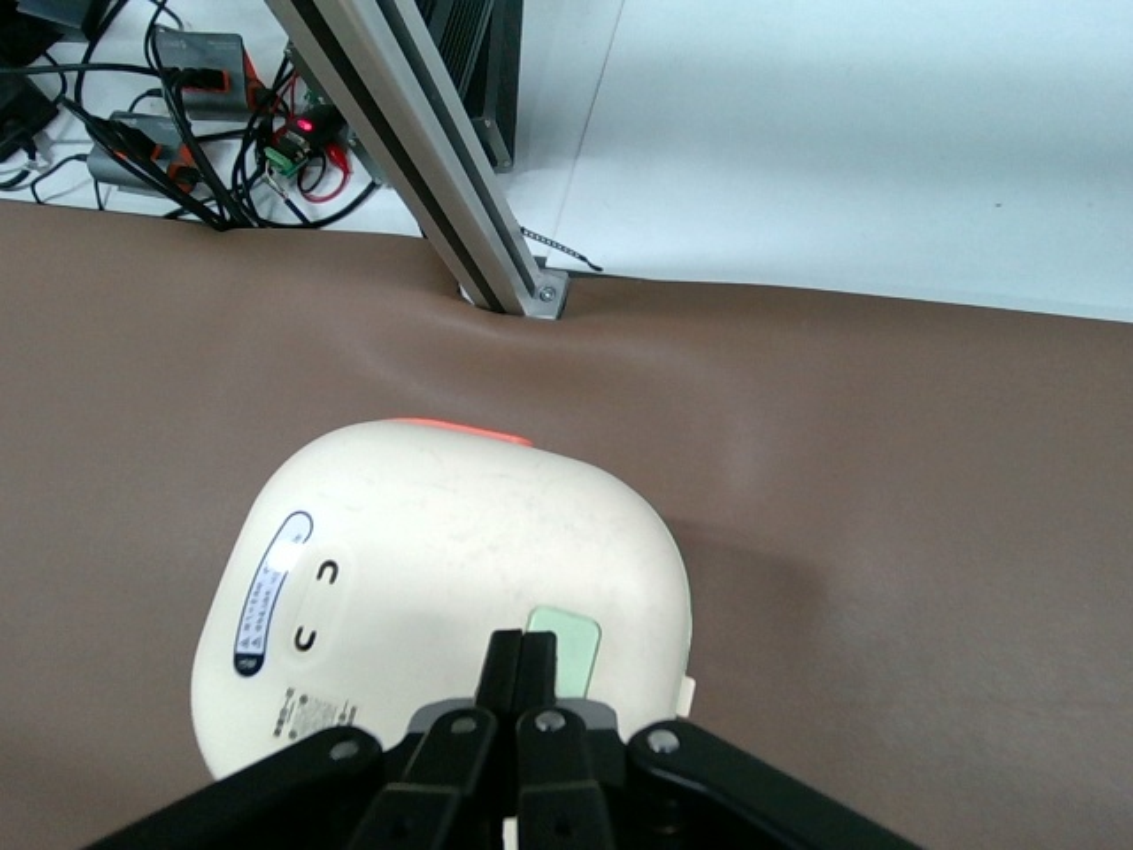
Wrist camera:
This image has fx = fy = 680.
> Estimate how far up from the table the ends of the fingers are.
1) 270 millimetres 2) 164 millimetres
1
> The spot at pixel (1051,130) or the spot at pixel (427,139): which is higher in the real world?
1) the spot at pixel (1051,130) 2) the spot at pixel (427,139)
2
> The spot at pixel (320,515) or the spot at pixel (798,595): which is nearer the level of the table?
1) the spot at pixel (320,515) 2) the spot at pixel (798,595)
2
